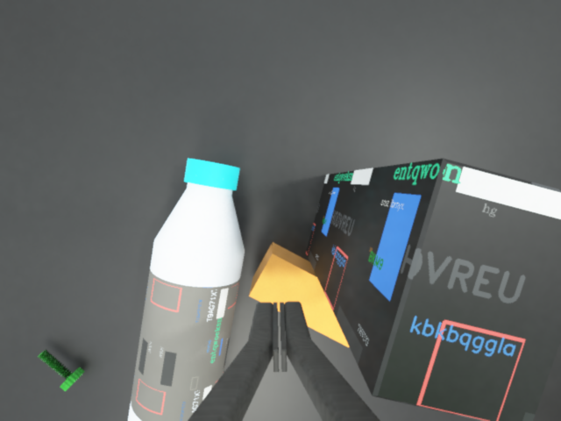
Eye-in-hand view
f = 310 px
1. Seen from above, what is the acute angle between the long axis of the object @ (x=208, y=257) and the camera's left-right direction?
80°
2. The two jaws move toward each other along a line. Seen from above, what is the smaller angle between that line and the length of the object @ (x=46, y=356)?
46°
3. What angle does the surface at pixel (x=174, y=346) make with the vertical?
90°
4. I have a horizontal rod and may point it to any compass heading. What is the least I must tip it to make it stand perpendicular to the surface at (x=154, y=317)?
57°
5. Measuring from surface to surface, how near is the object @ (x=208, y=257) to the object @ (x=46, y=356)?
45 millimeters
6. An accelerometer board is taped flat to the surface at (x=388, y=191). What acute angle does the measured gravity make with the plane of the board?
0°
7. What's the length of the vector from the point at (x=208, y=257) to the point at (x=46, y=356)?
147 millimeters
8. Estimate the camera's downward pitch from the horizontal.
84°
